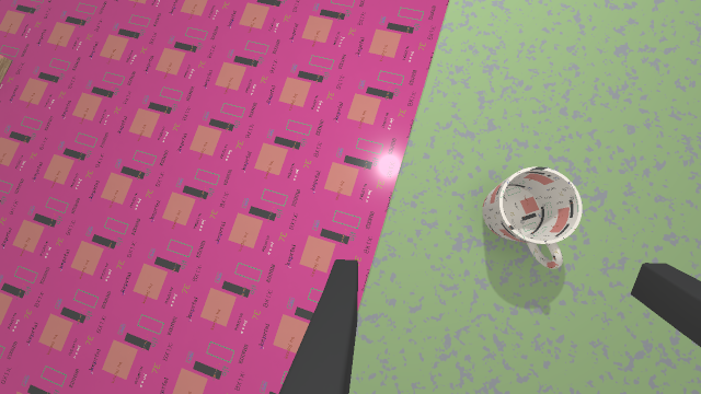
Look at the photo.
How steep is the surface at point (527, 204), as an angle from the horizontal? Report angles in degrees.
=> 0 degrees
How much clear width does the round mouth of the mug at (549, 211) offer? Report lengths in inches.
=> 3.2 inches
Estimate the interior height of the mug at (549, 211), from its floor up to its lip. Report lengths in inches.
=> 2.7 inches
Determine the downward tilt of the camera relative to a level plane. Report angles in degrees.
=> 79 degrees
